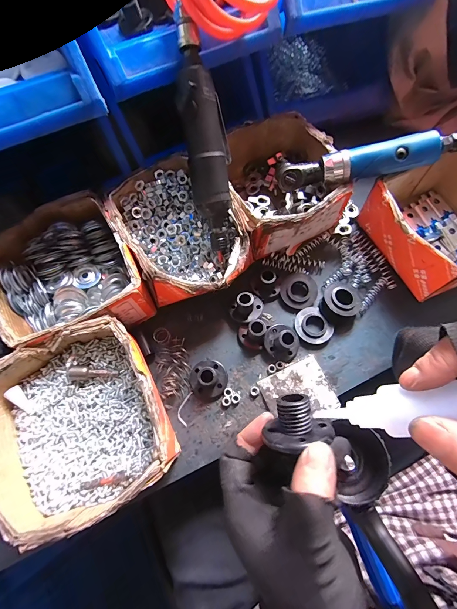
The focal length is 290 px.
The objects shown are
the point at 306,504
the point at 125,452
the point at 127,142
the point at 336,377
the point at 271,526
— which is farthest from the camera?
the point at 127,142

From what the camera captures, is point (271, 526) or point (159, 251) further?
point (159, 251)

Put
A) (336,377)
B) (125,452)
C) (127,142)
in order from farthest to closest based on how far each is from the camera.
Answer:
1. (127,142)
2. (336,377)
3. (125,452)

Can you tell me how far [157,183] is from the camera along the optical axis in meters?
0.380

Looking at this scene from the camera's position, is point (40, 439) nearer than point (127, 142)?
Yes

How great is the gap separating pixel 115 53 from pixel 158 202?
0.488 ft

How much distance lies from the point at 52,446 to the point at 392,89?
0.640 meters

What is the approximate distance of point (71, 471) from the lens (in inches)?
10.92

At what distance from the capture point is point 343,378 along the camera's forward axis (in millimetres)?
336

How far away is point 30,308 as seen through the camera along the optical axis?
33.5 centimetres

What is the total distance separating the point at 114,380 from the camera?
0.304 m

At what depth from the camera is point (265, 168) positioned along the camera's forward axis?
1.432 ft

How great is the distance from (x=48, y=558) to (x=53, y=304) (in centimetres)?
41.4

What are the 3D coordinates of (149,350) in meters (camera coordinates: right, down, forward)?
(-0.094, 0.055, 0.343)

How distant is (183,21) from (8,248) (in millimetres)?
299

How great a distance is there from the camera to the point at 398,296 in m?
0.370

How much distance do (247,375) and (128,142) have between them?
33.0 cm

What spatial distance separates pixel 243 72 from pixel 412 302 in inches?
14.85

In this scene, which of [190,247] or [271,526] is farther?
[190,247]

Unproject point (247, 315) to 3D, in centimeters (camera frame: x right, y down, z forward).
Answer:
(2.4, 1.3, 35.5)

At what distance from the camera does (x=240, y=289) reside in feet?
1.212

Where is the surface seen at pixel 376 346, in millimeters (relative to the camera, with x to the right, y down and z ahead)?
(178, 51, 348)

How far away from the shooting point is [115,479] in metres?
0.258
